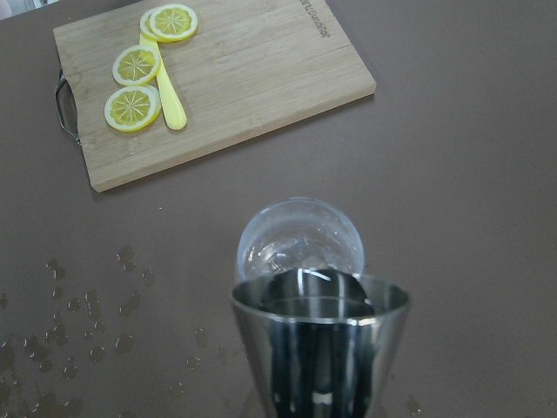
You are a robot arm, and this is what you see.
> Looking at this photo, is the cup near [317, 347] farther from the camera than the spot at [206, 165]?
nope
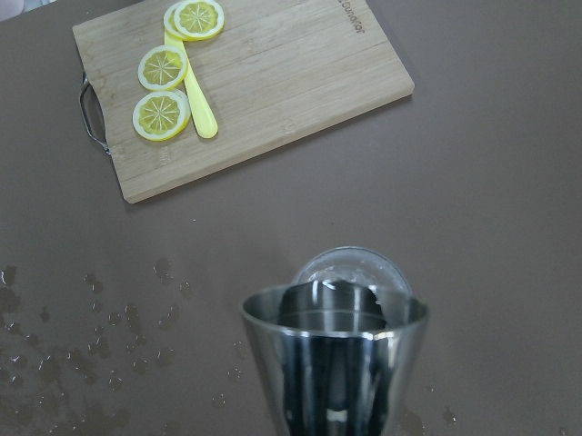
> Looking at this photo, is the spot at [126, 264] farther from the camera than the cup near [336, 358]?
yep
